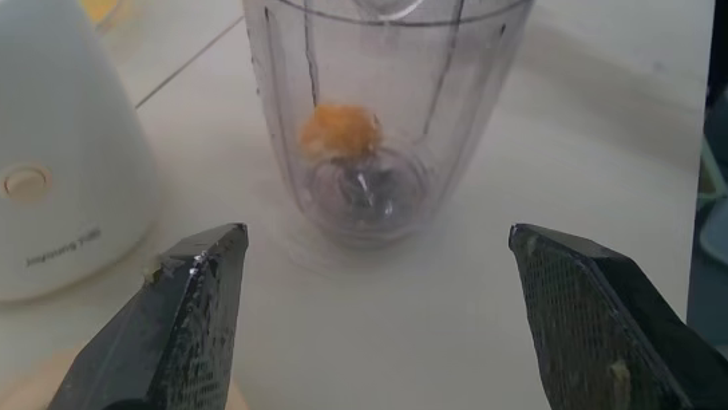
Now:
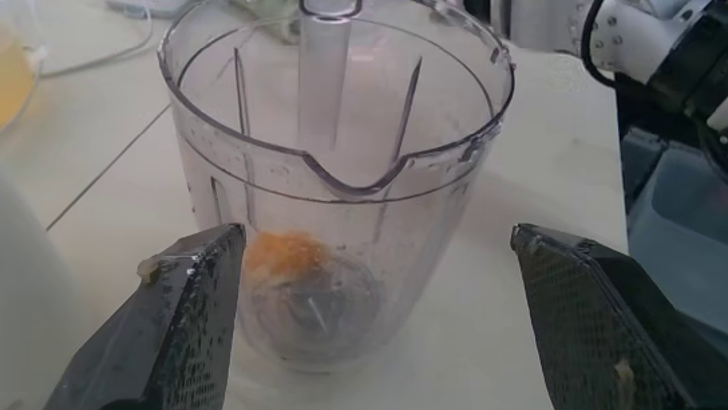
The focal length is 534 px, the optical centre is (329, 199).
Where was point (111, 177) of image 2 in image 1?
[190, 72]
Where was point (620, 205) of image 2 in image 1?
[697, 130]
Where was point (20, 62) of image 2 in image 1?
out of view
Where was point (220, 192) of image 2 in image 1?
[272, 25]
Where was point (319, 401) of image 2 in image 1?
[361, 272]
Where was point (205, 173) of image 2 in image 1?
[260, 4]
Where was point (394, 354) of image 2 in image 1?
[437, 240]
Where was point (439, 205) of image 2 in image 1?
[474, 45]
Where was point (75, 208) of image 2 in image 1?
[157, 95]
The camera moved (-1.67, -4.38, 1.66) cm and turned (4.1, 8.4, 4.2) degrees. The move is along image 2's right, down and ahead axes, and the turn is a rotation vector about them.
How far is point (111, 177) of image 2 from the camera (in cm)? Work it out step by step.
In image 1: (190, 72)
Lens distortion: small
With the camera's turn undone = (190, 72) rotated by (-4.1, -8.4, -4.2) degrees = (97, 120)
Shift in y = 120 − 177 = -57 px
Pixels from centre = 120 − 199 = -79 px
Depth = (focal length × move down − pixels from centre × move ahead) ÷ shift = (534 × (-4.38) − (-79) × 1.66) ÷ (-57) = (-2338.92 − (-131.14)) ÷ (-57) = -2207.78 ÷ (-57) = 38.7 cm
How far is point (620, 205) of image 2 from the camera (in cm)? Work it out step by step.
In image 1: (697, 130)
Lens distortion: too large to triangulate
Estimated depth ≈ 40.4 cm
